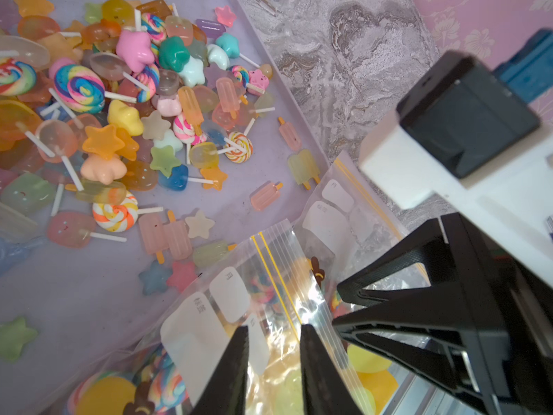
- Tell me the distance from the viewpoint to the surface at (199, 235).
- approx. 18.0 centimeters
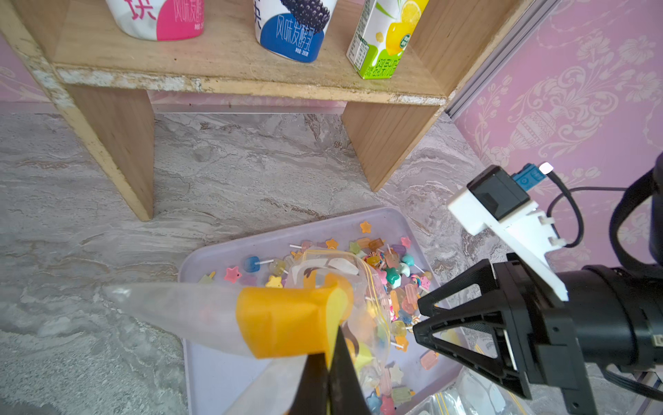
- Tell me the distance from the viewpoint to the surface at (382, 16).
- approx. 21.5 centimeters
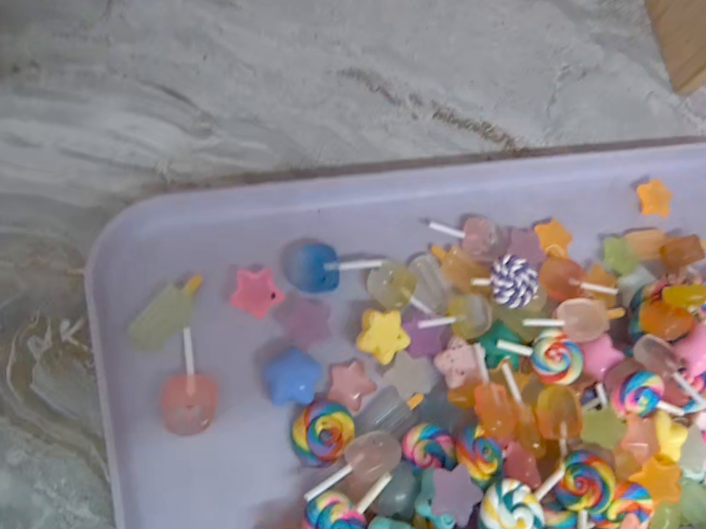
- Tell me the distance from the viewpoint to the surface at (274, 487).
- approx. 23.4 centimeters
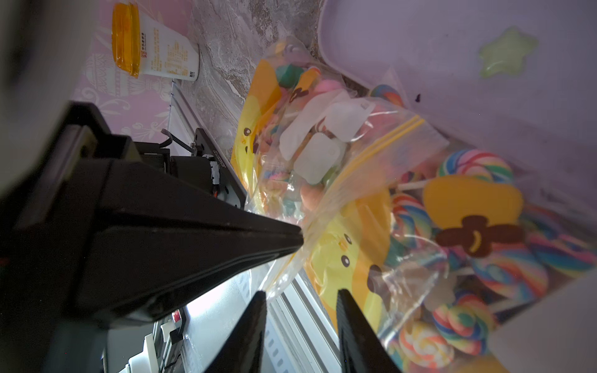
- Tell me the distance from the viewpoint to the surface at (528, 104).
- approx. 10.0 centimeters
